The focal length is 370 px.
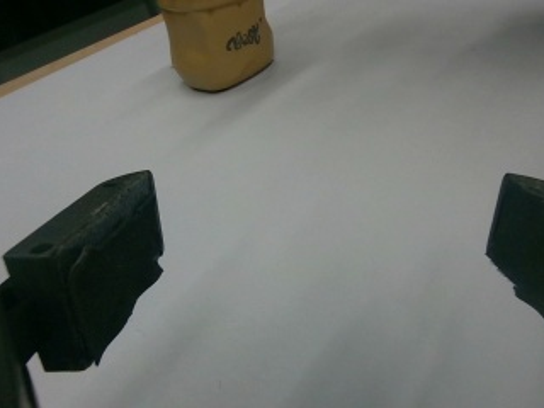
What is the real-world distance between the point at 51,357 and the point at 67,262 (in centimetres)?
2.0

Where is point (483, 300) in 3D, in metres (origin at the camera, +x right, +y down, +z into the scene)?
(0.082, 0.037, 0.136)

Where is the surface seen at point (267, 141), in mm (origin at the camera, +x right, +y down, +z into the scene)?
(-2, -40, 237)

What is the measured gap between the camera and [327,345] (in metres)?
0.14

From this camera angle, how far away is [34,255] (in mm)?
66

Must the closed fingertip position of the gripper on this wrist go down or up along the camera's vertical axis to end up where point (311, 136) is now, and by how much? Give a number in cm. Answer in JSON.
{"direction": "up", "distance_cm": 3.8}

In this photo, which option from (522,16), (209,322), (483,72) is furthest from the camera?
(522,16)

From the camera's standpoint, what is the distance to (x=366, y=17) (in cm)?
36.0

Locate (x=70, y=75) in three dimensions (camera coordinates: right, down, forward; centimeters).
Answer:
(-19.9, -12.7, 38.0)

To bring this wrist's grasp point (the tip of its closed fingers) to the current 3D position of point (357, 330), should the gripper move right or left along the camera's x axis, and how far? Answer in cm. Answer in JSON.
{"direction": "right", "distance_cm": 2.0}

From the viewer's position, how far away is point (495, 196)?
0.564 ft

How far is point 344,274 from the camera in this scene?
157 millimetres

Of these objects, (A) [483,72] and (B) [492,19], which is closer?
(A) [483,72]

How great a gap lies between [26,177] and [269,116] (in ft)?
0.55

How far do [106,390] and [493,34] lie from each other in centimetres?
35.8

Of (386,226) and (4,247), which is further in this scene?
(4,247)

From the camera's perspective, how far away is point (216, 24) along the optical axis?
0.26 metres

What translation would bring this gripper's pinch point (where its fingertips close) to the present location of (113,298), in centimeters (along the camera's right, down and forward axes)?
(-4.6, 2.4, -2.8)

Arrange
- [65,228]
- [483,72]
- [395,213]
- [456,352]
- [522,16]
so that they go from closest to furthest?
[65,228], [456,352], [395,213], [483,72], [522,16]

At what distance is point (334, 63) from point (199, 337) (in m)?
0.24

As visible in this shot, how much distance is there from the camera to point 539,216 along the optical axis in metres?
0.07

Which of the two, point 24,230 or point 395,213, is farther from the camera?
point 24,230

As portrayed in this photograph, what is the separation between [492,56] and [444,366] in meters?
0.25

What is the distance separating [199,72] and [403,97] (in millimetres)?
151

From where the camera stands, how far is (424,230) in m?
0.17

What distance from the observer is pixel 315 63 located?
0.30 meters

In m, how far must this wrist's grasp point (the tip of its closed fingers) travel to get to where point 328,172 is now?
0.10
